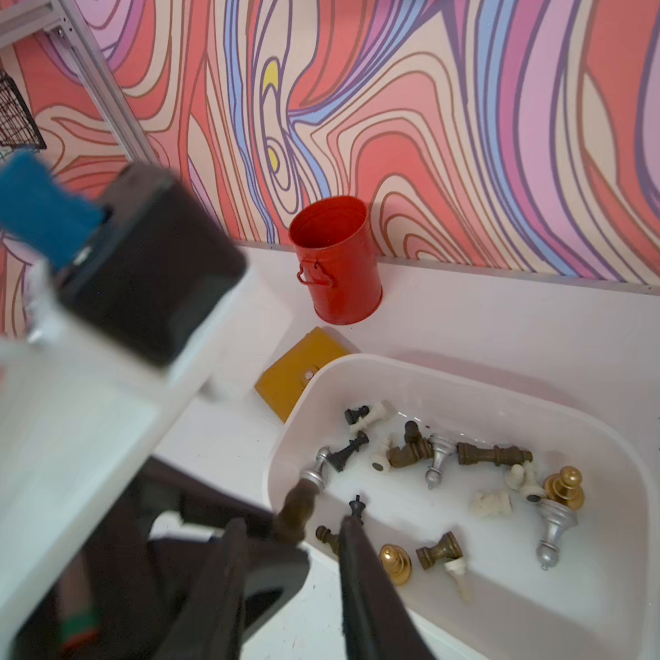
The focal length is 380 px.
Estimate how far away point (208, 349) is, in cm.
8.3
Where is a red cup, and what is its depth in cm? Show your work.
Pixel: (330, 228)
Opposite edges: (300, 268), (375, 254)
Span in pixels = sqrt((375 - 300)**2 + (268 - 254)**2) = 76 px
True span ~ 9.0 cm
Depth = focal length * true span / span in pixels = 380 * 9.0 / 76 = 45.0 cm
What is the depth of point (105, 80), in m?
0.617
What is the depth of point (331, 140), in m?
0.499
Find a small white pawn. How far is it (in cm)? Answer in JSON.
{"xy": [457, 565], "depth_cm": 28.2}
